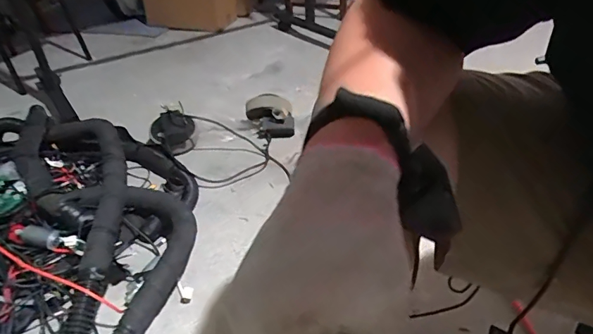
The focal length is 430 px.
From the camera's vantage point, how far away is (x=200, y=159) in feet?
4.267

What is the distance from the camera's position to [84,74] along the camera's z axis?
6.014 feet

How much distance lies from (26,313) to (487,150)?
831 millimetres

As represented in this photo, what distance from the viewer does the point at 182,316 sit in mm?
847

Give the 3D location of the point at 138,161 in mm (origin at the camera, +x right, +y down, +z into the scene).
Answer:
(-460, -15, 1265)

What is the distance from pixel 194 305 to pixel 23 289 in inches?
12.24

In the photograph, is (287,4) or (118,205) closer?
(118,205)

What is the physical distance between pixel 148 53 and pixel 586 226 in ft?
6.087

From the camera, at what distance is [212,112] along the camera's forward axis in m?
1.574

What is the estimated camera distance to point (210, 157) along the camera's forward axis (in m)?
1.310

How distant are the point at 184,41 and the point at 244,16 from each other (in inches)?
21.54

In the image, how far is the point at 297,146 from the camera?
53.32 inches

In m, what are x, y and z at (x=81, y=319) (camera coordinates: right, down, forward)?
(-0.358, 0.254, 0.724)

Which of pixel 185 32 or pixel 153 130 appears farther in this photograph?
pixel 185 32

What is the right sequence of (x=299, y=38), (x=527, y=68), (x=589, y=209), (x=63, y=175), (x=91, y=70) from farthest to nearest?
(x=299, y=38) > (x=91, y=70) > (x=63, y=175) > (x=527, y=68) > (x=589, y=209)

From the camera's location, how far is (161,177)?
1.247m

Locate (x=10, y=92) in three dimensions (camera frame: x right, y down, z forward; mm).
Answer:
(-1112, -289, 1692)

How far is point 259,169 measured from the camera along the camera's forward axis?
1.225 meters

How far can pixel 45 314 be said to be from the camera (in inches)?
31.44

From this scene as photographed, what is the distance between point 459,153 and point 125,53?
1.829 m

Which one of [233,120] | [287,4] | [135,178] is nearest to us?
[135,178]

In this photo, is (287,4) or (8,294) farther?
(287,4)

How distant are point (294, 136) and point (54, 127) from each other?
674 mm
